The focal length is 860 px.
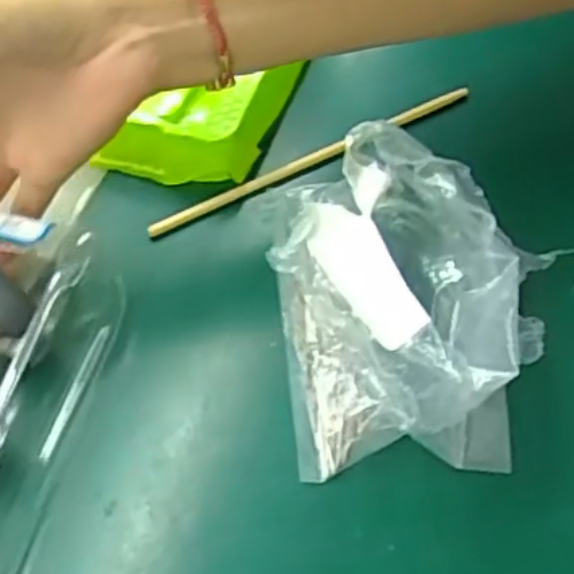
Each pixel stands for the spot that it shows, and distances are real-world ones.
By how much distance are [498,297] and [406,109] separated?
147 mm

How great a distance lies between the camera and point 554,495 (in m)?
0.337

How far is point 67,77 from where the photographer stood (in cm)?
33.5

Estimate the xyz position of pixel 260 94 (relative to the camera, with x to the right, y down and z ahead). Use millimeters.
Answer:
(-13, -94, 420)

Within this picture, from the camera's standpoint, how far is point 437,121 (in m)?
0.459

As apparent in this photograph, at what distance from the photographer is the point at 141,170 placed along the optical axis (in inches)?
16.95

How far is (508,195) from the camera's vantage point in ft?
1.473

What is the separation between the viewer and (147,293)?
47.6cm

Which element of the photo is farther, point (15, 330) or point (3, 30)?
point (15, 330)

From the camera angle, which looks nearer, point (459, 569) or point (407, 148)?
point (459, 569)

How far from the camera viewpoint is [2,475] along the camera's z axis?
0.340 m

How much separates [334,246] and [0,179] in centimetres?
15.3

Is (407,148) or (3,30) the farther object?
(407,148)

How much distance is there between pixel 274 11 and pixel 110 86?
2.81 inches

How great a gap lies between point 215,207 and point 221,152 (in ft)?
0.088

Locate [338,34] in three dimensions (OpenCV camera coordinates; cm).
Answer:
(2.2, -10.7, 35.9)

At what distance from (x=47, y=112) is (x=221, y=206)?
4.04 inches

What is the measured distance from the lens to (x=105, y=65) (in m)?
0.331

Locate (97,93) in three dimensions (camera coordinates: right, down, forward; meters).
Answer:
(-0.074, -0.076, 0.338)

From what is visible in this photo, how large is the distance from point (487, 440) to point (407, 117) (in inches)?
7.41

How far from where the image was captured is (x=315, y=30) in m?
0.353
